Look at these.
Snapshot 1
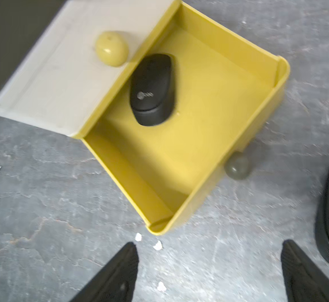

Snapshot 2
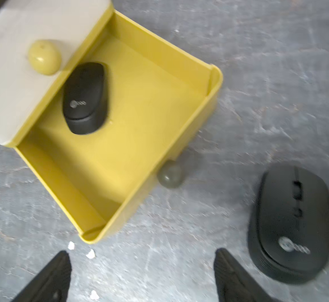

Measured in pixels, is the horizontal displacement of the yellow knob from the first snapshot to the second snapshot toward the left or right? left
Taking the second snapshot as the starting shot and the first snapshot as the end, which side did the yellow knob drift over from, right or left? left
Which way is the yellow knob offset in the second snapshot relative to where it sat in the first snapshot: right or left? left
